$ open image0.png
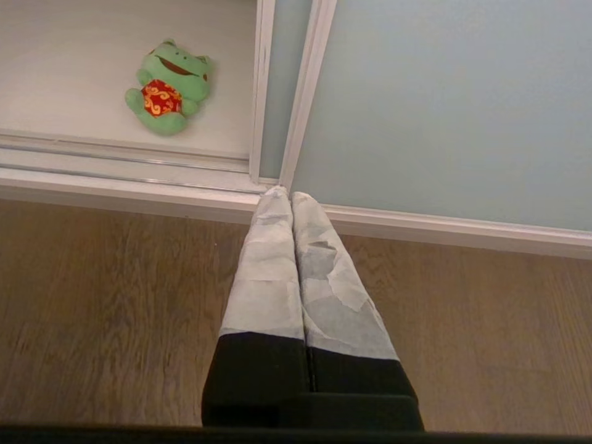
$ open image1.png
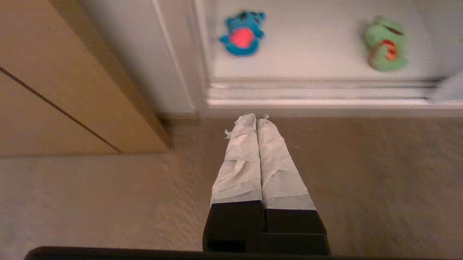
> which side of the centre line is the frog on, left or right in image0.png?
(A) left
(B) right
(A)
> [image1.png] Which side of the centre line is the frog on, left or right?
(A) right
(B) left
(A)
